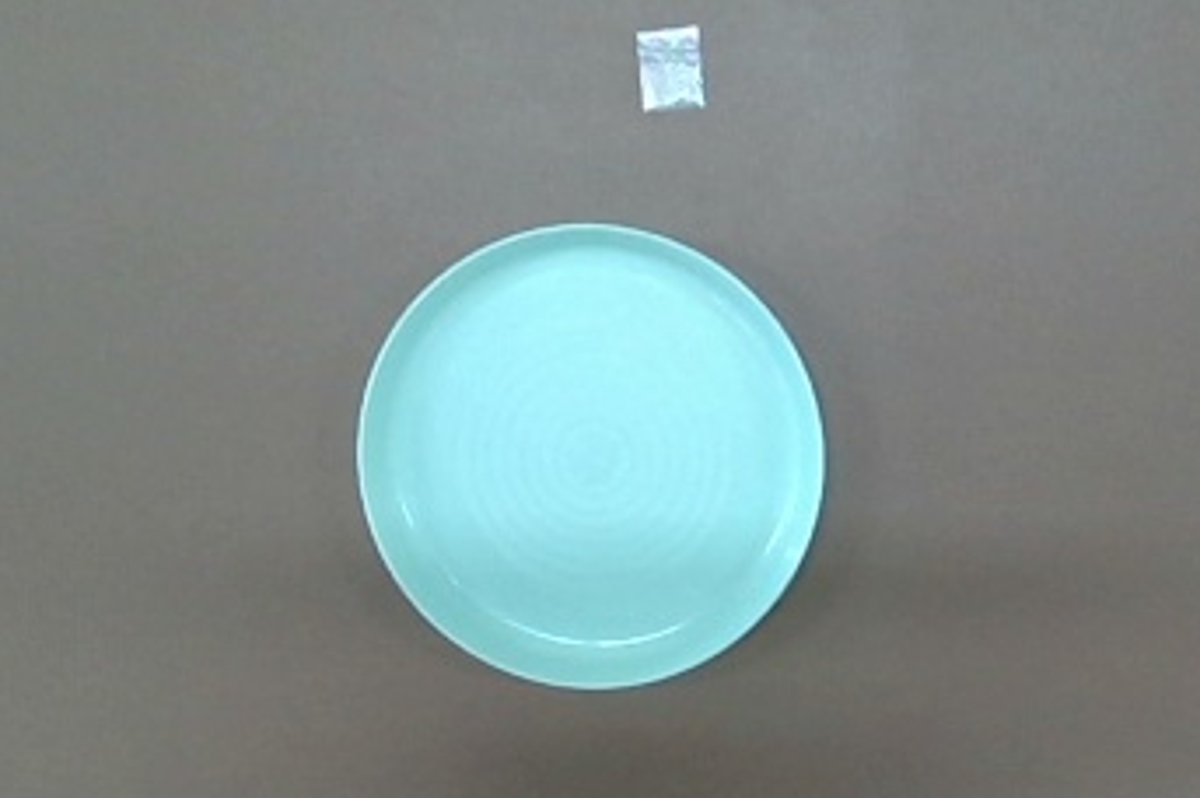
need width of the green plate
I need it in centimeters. 18.3
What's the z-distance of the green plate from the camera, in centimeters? 54.1
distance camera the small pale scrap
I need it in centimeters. 51.4
